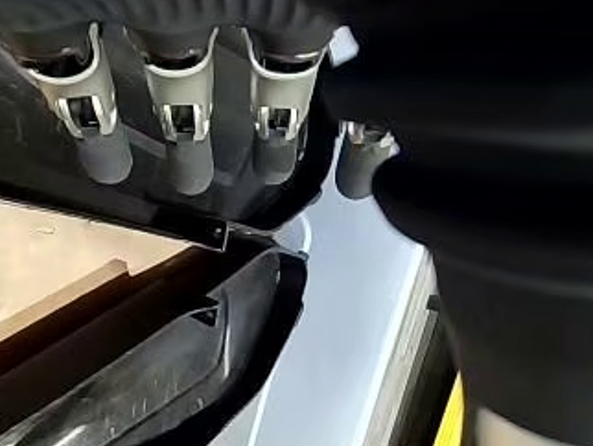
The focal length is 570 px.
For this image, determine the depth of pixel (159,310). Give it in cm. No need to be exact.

29 centimeters or so.

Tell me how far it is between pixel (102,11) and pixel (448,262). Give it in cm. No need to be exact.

roughly 6 centimeters

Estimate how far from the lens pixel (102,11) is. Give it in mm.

I'd say 91 millimeters.

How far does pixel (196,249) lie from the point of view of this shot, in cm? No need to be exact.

I'd estimate 35 centimeters.

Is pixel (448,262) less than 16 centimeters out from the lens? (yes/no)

yes

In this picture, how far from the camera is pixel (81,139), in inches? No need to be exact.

That's 6 inches.

